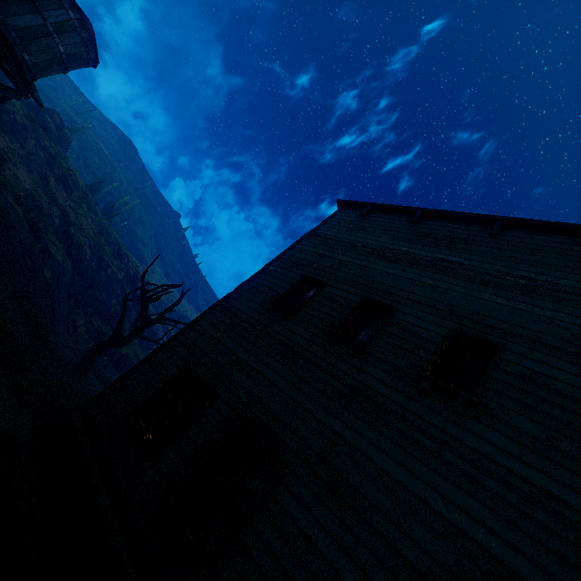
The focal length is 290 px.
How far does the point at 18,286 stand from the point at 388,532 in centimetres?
1421

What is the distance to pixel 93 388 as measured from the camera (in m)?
13.8

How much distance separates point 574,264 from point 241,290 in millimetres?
7789

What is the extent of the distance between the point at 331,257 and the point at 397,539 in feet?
21.3

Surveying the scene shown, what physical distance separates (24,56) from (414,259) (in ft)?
49.9

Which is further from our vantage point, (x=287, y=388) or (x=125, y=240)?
(x=125, y=240)

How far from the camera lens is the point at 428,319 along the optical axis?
235 inches

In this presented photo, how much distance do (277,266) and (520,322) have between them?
6104mm

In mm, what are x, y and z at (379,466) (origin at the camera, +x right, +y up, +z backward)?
(1290, -2534, -4191)

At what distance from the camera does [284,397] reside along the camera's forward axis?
5.49m

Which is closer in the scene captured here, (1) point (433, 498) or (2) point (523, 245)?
(1) point (433, 498)

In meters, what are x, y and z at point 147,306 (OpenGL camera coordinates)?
(-7.31, -0.81, -14.86)

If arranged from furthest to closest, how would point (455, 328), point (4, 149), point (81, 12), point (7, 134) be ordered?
point (7, 134), point (4, 149), point (81, 12), point (455, 328)

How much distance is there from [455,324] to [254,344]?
4.24 m

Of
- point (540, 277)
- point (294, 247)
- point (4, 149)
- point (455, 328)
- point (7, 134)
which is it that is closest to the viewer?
point (455, 328)

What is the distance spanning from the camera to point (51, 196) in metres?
21.0

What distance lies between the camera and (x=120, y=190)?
55406mm

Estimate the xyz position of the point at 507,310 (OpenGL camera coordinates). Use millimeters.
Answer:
(4222, -379, -5641)

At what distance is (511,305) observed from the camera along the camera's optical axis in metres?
5.68

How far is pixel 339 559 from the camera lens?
3559 mm

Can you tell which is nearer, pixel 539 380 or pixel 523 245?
pixel 539 380

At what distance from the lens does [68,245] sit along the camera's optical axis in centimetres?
2064

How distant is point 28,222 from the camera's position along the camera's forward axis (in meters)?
15.1
